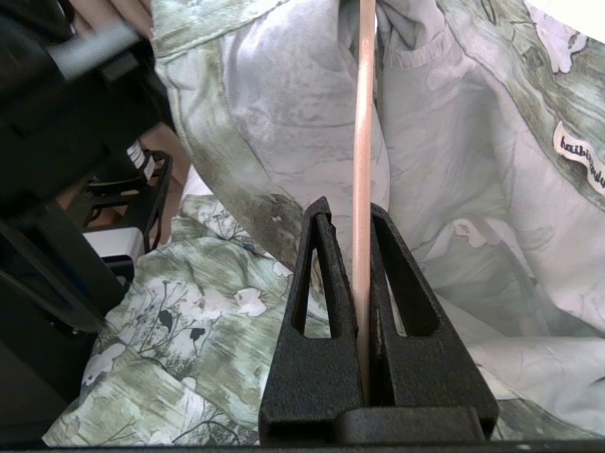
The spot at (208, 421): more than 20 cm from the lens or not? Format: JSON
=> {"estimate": true}
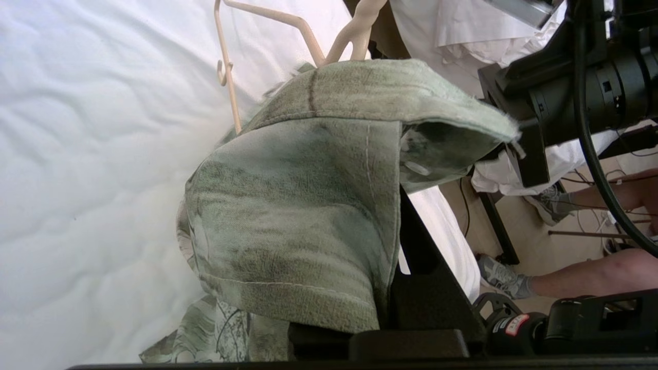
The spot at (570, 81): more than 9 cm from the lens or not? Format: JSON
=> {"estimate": true}
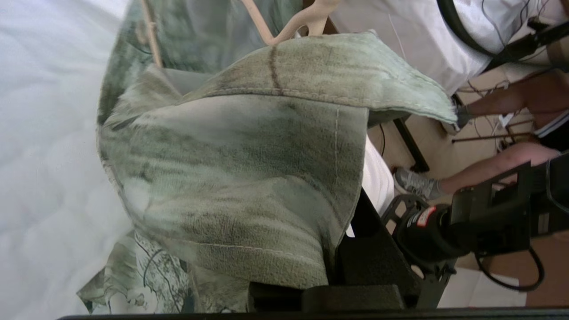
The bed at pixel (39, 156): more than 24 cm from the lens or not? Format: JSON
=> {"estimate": true}
